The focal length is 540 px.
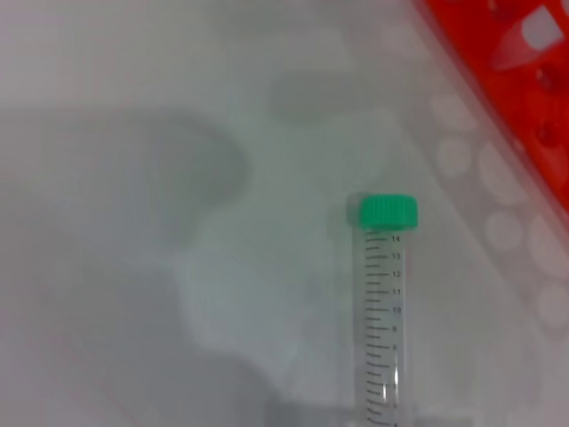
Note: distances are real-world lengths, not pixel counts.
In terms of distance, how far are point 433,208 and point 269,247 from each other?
73 millimetres

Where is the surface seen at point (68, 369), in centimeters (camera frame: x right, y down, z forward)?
(-7.1, 5.2, 18.6)

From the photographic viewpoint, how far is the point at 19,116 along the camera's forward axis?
0.20m

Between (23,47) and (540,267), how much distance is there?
22.5 cm

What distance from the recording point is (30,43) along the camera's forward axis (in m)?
0.20

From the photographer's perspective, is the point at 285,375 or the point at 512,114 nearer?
the point at 285,375

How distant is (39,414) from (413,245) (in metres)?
0.15

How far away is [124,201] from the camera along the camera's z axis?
0.653ft

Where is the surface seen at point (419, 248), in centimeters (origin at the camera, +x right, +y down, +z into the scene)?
(5.8, 1.4, 22.4)

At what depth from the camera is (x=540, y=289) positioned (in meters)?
0.23

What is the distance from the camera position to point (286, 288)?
0.21 m

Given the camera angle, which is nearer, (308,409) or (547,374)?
(308,409)

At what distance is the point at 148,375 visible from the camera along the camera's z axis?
0.629 feet

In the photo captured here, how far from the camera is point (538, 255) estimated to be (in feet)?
0.78

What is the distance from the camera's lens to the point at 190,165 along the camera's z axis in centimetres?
20.7

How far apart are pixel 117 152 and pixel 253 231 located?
5.8 cm

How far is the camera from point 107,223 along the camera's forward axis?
0.645 feet

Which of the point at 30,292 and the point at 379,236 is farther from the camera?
the point at 379,236

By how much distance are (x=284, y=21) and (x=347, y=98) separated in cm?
4.1

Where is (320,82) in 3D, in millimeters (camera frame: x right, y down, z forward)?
(17, -55, 225)

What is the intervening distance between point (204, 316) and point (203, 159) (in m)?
0.06
